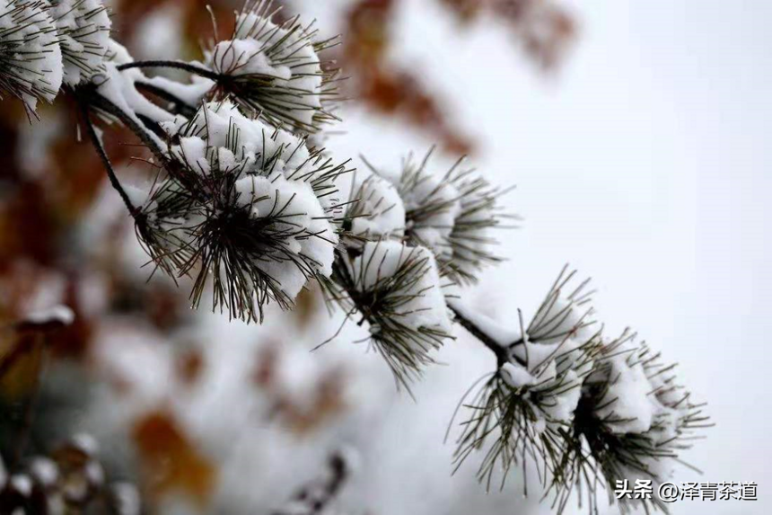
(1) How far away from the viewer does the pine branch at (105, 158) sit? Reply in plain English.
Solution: The pine branch at (105, 158) lies at roughly 26 in from the camera.
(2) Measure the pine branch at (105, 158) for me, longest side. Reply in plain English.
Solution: The estimated length of the pine branch at (105, 158) is 3 in.
